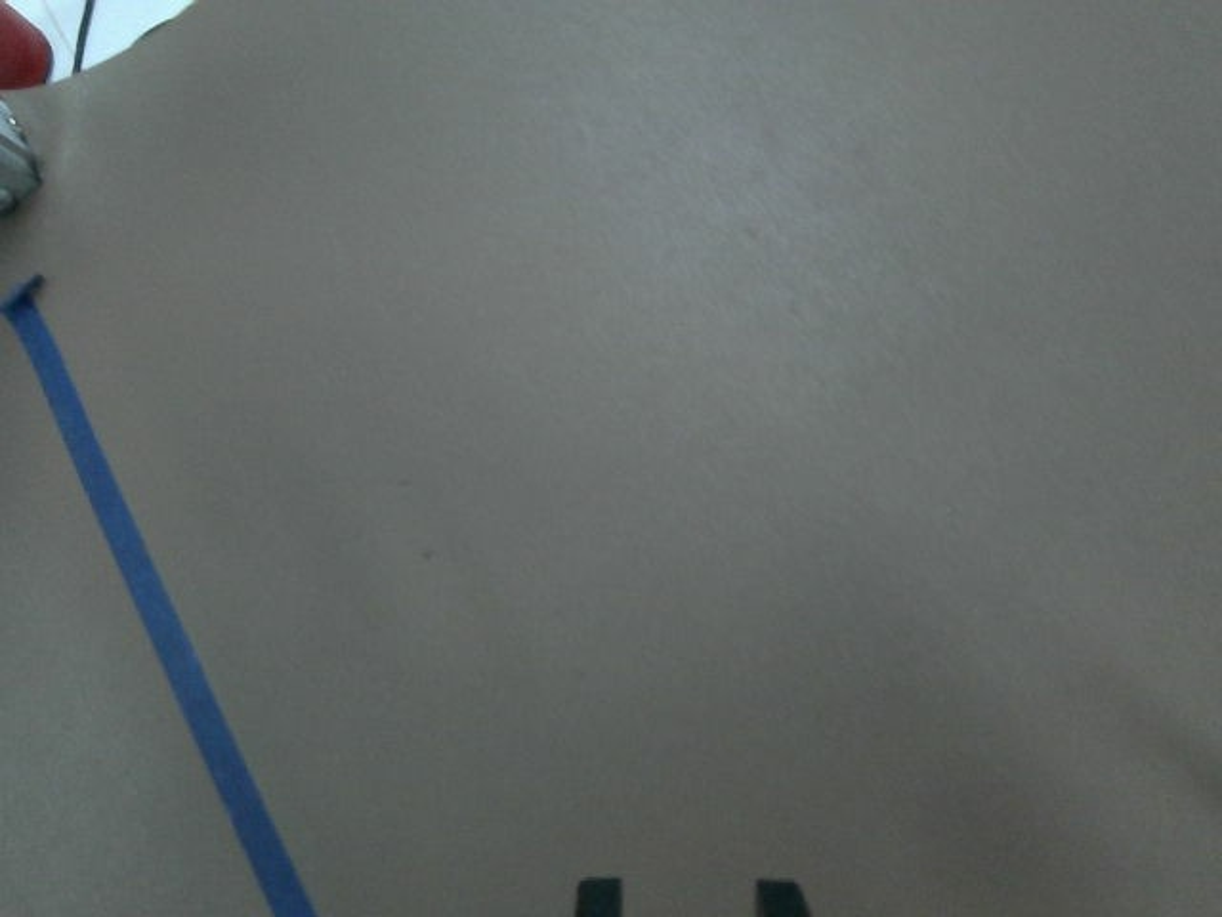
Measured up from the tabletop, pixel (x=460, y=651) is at 0 millimetres.
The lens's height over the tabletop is 209 millimetres.
